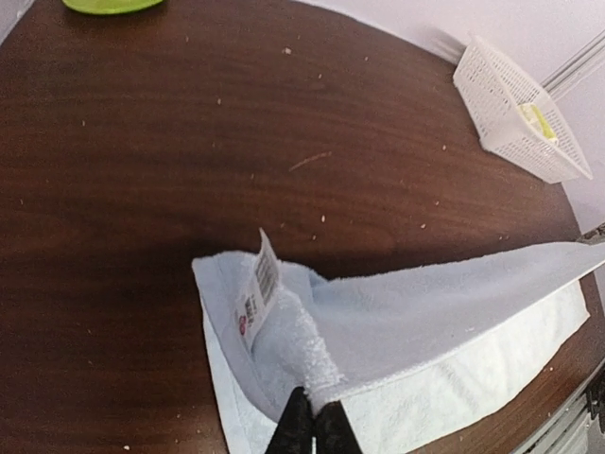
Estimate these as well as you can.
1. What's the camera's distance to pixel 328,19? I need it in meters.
0.444 m.
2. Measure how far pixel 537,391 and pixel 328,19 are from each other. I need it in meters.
0.643 m.
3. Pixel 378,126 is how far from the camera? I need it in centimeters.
36.6 cm.
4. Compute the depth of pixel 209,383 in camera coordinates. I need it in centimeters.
18.9 cm.
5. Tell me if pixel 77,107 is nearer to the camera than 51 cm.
Yes.
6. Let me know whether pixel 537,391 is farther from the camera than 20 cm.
Yes.
